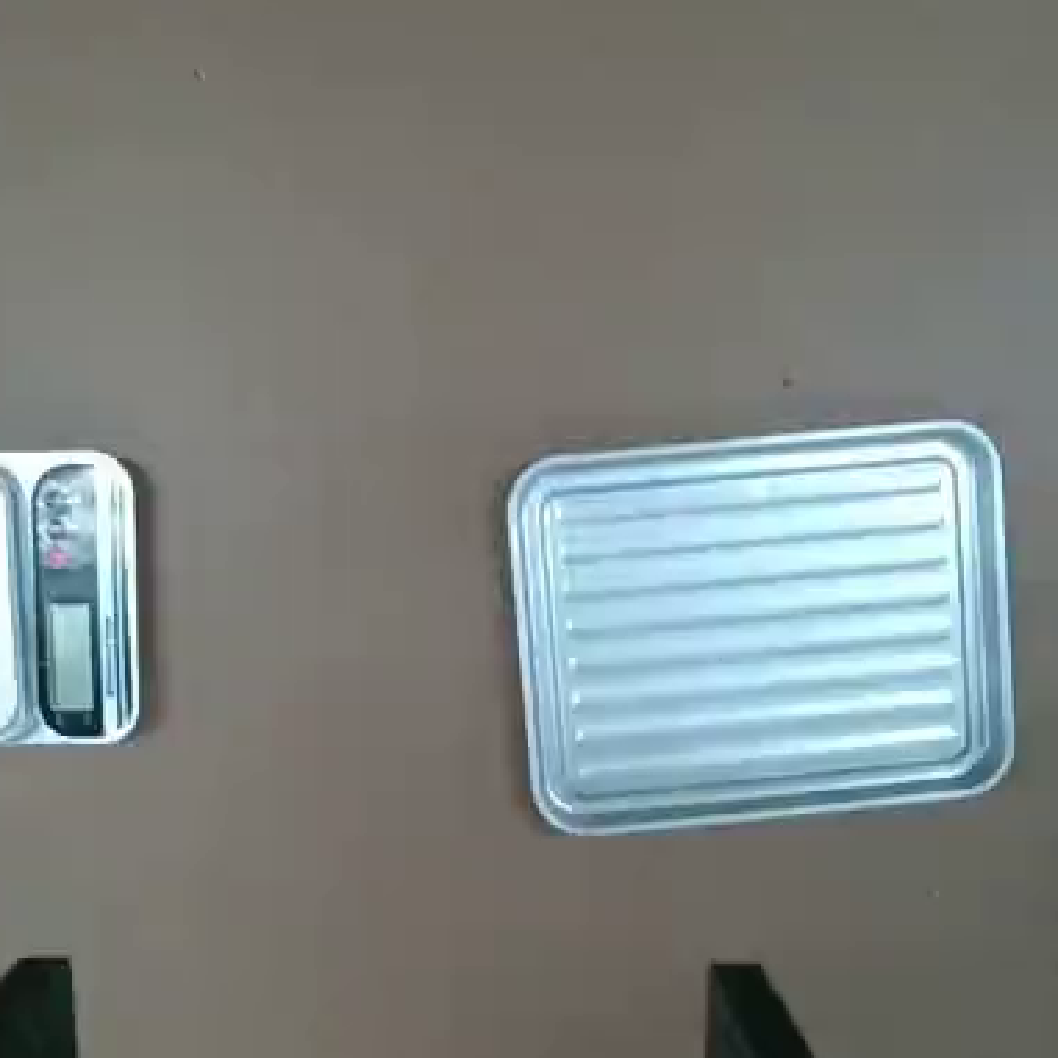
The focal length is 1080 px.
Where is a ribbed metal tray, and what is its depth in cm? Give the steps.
Location: (767, 620)
Endpoints: (521, 651), (1005, 606)
Apparent size = sqrt((1005 - 521)**2 + (651 - 606)**2) = 486 px
True size ~ 25.7 cm
Distance from the camera = focal length * true size / apparent size = 1080 * 25.7 / 486 = 57.1 cm
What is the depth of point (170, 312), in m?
0.551
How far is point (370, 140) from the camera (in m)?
0.546
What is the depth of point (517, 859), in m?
0.579
